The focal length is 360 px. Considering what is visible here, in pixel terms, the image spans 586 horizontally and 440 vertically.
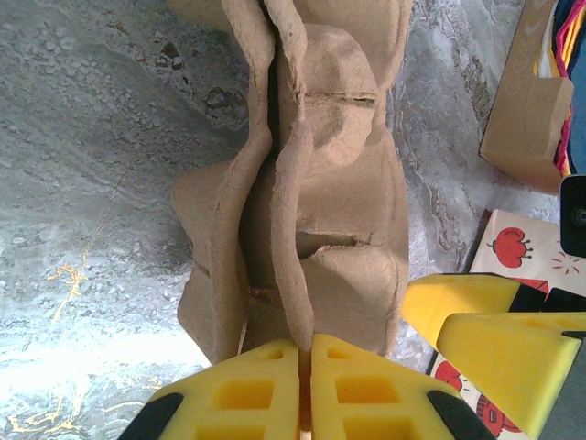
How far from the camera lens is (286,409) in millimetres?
59

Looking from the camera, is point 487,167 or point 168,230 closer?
point 168,230

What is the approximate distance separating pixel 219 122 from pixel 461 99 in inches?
8.28

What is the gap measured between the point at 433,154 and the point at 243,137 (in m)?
0.168

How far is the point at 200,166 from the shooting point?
0.145 m

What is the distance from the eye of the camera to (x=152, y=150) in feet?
0.429

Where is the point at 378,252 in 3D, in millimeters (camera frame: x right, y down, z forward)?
(26, 10, 115)

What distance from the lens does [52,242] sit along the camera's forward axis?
0.117m

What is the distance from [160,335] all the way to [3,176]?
3.29 inches

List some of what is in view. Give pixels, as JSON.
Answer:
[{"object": "tray", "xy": [302, 220]}]

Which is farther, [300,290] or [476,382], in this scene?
[476,382]

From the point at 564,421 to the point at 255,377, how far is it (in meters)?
0.103

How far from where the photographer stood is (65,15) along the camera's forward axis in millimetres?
104

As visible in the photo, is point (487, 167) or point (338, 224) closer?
point (338, 224)

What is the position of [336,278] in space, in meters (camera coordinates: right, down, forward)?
(0.012, 0.017, 0.108)

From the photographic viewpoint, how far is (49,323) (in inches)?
4.83

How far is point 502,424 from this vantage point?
1.024 feet

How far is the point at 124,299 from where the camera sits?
5.43 inches
